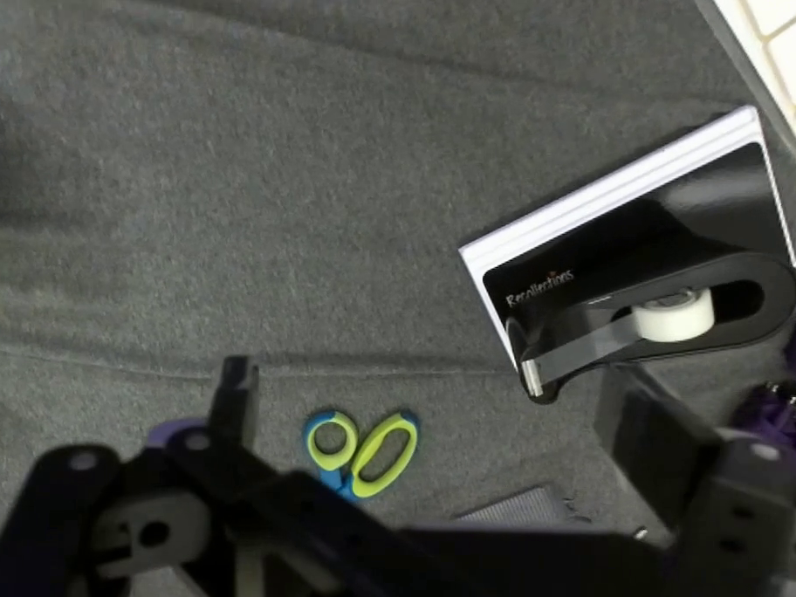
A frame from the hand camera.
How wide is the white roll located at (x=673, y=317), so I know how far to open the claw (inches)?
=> 1.1
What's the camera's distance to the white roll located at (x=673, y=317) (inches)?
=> 15.0
